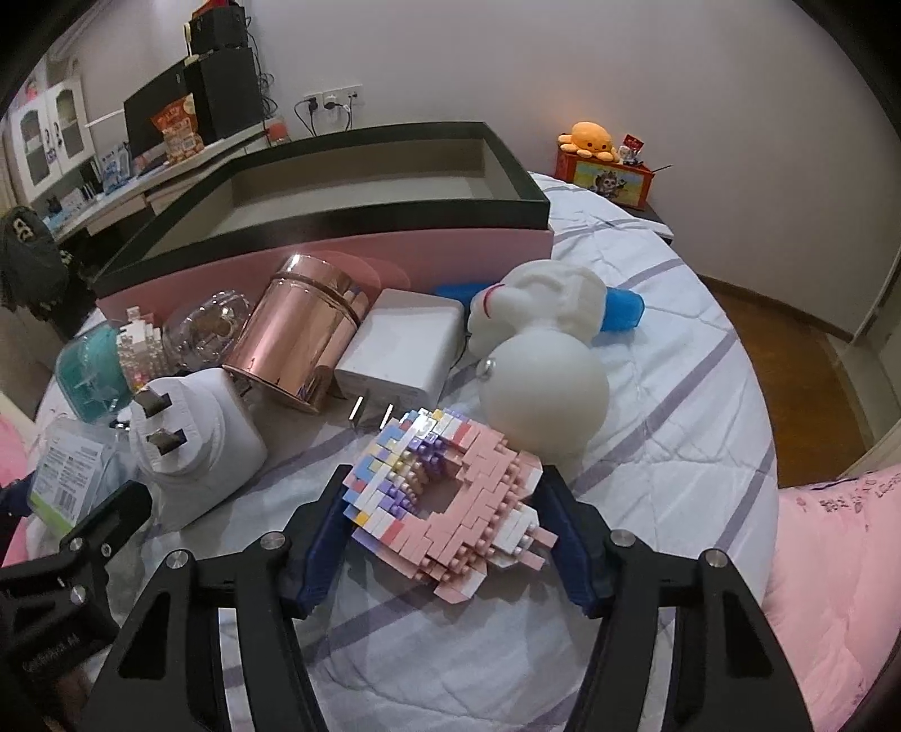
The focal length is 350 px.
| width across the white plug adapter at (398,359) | 40 mm. |
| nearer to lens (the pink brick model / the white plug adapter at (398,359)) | The pink brick model. |
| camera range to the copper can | 124 mm. |
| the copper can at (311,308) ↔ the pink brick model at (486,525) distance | 98 mm. |
